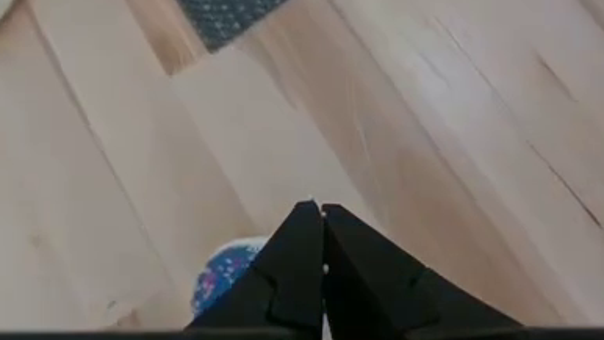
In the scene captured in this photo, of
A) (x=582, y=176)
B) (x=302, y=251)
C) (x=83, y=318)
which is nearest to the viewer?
(x=302, y=251)

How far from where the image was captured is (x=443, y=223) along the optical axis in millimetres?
201

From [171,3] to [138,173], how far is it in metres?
0.079

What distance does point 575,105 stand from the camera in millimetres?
197

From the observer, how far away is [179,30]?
22.6 cm

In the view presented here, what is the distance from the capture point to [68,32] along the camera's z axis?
236 mm

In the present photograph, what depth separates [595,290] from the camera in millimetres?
191

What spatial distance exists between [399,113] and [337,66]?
0.033m

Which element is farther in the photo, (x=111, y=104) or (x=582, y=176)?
(x=111, y=104)

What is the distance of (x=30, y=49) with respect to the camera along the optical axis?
239 millimetres

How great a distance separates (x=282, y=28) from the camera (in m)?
0.218

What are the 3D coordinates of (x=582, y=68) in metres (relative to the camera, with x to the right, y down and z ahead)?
(0.107, -0.039, 0.197)

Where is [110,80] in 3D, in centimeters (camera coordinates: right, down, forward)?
(-8.9, -4.1, 23.0)

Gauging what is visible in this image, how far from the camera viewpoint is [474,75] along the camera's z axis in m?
0.204

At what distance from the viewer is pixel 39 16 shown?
0.240 meters

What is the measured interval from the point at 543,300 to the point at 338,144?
0.094 meters

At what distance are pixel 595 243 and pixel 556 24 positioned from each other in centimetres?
8.4

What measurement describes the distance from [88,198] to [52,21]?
0.295ft

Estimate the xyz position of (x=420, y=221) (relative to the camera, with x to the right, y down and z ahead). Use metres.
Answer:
(0.045, 0.020, 0.202)

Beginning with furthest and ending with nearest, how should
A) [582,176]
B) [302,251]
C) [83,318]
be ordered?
1. [83,318]
2. [582,176]
3. [302,251]

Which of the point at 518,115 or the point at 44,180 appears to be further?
the point at 44,180

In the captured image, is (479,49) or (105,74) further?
(105,74)

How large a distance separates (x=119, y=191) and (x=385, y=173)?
0.116 metres
